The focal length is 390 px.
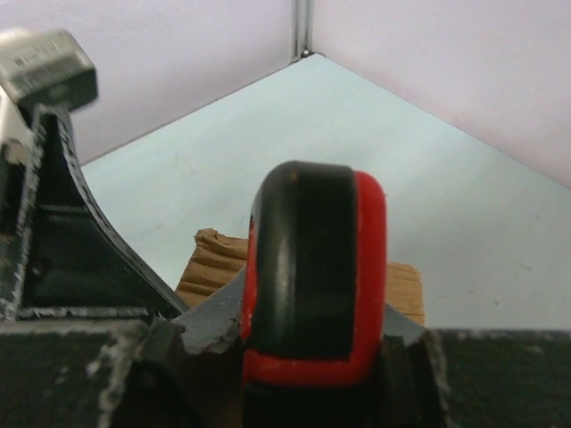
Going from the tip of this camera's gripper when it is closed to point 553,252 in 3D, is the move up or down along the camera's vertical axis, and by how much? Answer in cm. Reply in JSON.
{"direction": "down", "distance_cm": 3.1}

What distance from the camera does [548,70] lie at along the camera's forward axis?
1.635ft

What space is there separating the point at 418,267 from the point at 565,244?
202mm

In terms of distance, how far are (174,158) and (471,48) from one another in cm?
47.0

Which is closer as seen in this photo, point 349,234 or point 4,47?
point 349,234

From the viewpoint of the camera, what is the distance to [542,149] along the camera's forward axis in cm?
55.4

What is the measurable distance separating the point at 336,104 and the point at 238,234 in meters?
0.32

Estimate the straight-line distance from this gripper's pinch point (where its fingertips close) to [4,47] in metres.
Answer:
0.16

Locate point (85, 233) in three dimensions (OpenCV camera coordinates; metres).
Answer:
(-0.078, 0.008, 0.152)

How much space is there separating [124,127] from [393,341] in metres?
0.67

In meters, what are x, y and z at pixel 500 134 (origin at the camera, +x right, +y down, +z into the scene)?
(0.337, -0.126, 0.591)

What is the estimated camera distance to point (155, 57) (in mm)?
613

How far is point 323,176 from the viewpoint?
2.80 inches

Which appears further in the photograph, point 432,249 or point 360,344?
point 432,249

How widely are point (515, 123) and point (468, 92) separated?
85 mm

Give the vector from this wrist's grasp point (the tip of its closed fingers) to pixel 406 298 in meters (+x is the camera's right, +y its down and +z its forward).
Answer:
(0.062, 0.027, 0.055)

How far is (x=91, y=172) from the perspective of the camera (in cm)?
55.6

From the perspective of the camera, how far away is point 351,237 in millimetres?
67

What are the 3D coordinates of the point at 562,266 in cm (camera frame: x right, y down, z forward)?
(34.2, 6.5, 46.0)

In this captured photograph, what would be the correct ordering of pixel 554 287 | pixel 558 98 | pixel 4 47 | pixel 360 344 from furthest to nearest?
pixel 558 98 > pixel 554 287 > pixel 4 47 > pixel 360 344

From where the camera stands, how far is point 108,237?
6.08 inches

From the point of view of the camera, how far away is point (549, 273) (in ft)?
1.49

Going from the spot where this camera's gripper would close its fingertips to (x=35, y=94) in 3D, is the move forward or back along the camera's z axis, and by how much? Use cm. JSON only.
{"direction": "forward", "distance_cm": 2.7}

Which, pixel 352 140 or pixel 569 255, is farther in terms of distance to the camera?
pixel 352 140

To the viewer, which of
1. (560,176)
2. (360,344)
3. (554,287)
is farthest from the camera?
(560,176)

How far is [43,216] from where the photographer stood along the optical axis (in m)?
0.15
